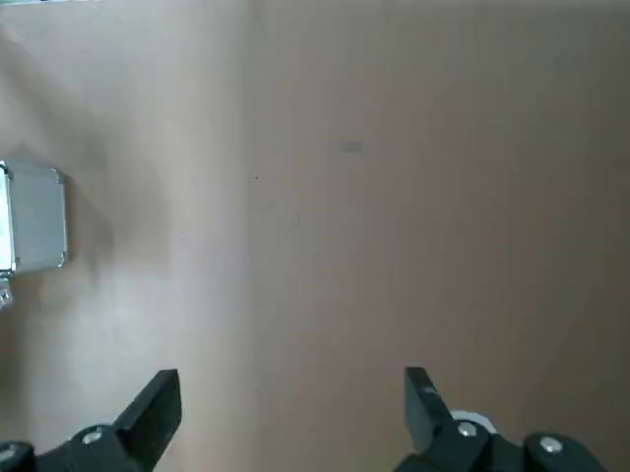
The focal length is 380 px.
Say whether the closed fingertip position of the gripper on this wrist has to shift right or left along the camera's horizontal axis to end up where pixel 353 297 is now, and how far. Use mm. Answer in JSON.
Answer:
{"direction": "right", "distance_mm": 71}

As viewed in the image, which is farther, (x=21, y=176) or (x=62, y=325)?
(x=62, y=325)

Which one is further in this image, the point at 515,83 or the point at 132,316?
the point at 132,316

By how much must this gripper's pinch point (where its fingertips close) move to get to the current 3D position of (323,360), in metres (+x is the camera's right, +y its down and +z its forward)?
(0.020, 0.153, 0.488)

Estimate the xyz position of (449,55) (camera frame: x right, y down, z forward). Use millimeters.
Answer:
(211, -289, 600)

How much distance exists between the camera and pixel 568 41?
59.1cm

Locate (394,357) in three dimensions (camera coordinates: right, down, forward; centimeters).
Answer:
(13.1, 20.1, 63.8)

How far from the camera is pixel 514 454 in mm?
94

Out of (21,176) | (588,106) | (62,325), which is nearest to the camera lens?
(21,176)

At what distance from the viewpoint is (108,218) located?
0.64 m

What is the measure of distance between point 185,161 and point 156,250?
15.7 cm

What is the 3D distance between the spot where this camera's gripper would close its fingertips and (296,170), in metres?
0.50

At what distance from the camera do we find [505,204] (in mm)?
613

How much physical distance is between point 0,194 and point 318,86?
0.48m

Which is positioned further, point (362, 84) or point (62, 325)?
point (62, 325)

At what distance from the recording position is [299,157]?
62.1 centimetres

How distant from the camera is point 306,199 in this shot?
0.62 meters

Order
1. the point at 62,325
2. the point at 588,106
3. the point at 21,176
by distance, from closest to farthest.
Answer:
the point at 21,176
the point at 588,106
the point at 62,325

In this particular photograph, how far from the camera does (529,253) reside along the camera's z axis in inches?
24.30

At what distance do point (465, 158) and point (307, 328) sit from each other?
37.9 centimetres

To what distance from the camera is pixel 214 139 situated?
624 mm

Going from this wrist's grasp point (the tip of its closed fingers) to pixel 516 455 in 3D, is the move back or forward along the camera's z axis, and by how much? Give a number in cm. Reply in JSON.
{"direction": "back", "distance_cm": 6.2}

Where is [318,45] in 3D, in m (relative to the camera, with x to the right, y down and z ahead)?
(0.003, -0.308, 0.607)

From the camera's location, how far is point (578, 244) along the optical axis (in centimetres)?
61.3

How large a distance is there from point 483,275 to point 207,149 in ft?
1.64

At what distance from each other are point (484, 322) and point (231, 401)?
17.69 inches

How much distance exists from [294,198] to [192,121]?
0.690ft
